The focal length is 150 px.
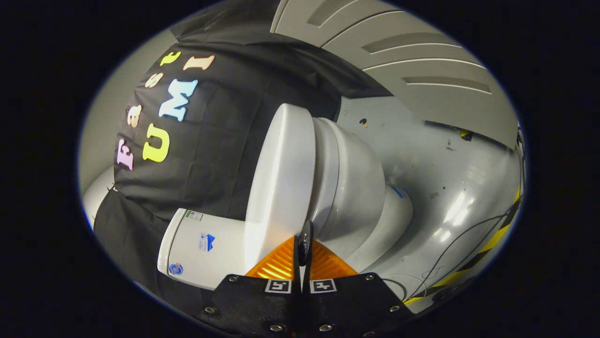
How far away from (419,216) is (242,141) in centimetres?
101.2

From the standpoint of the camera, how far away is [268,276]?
76mm

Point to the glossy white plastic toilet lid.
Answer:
(281, 178)

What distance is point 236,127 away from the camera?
87.9cm

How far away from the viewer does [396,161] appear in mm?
464

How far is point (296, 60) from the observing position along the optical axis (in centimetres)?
73.4

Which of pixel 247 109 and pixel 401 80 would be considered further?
pixel 247 109

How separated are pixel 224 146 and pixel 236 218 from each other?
0.627m

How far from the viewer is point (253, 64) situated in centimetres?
74.1

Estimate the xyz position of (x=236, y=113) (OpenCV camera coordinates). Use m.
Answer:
(-0.437, -0.453, 0.848)

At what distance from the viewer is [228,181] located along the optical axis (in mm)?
985

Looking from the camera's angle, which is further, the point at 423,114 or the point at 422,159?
the point at 422,159

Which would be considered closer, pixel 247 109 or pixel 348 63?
pixel 348 63

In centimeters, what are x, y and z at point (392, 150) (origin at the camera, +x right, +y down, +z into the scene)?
(32.0, -10.4, 49.1)

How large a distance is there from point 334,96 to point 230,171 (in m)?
0.940

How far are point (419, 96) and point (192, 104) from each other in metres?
1.226

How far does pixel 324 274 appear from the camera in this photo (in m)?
0.079

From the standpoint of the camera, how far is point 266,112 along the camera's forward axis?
88.8 centimetres
